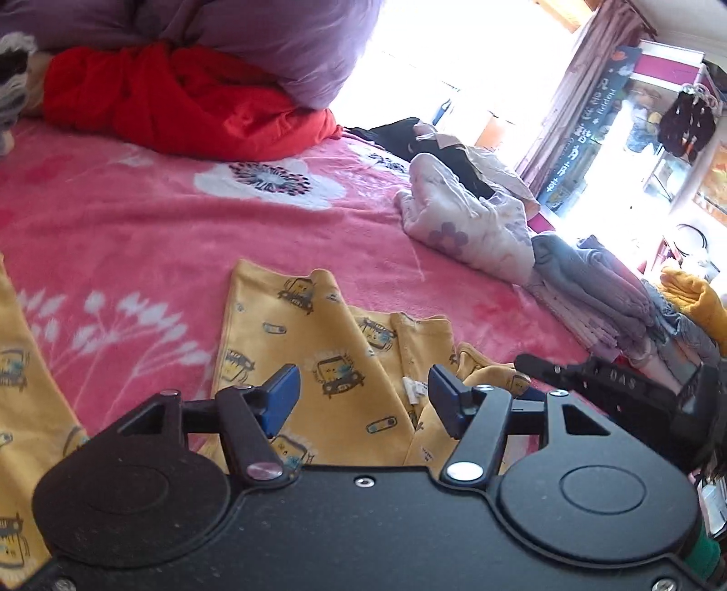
Tell me how far it is between the point at (353, 105) and the pink blanket at (136, 237). Report lengths in metres. 3.072
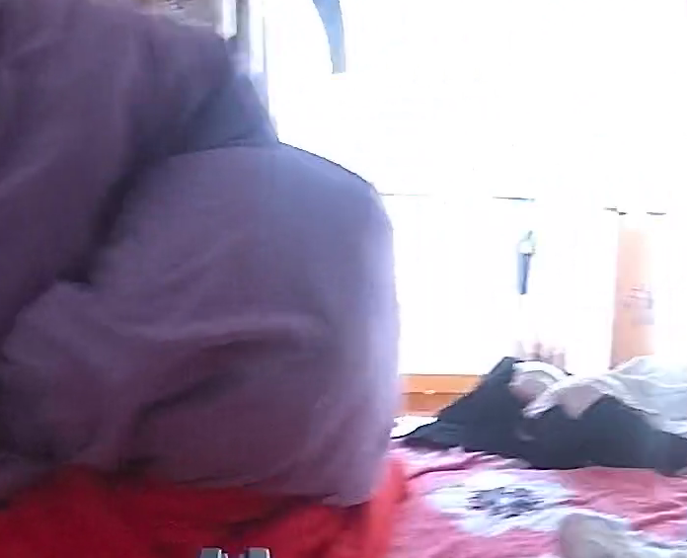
Tell me how far it is between the unfolded clothes at (574, 414) and the point at (613, 271). Report lengths in metres. 2.606
